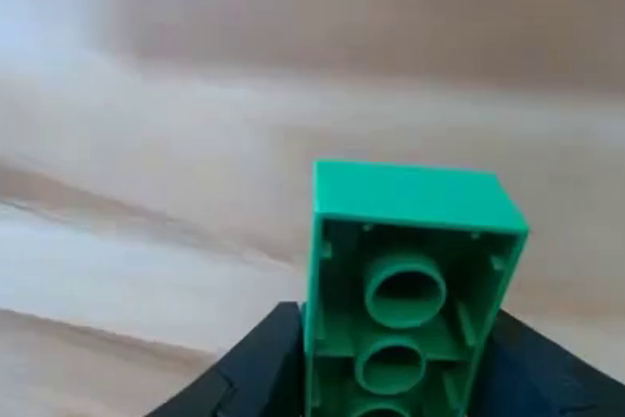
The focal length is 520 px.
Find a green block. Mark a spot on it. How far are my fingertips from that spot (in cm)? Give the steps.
Where the fingertips would meet: at (379, 319), depth ≈ 10.9 cm
Green block: at (419, 229), depth ≈ 8.0 cm
Ahead = object depth - fingertip depth = 8.0 - 10.9 = -2.9 cm
Right of the fingertips ≈ 0.3 cm
Down from the fingertips ≈ -1.9 cm
Straight-line distance = √(ahead² + right² + down²) = √((-2.9)² + 0.3² + (-1.9)²) = 3.5 cm
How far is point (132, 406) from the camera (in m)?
0.181
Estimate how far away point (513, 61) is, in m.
0.105
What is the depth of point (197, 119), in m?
0.128
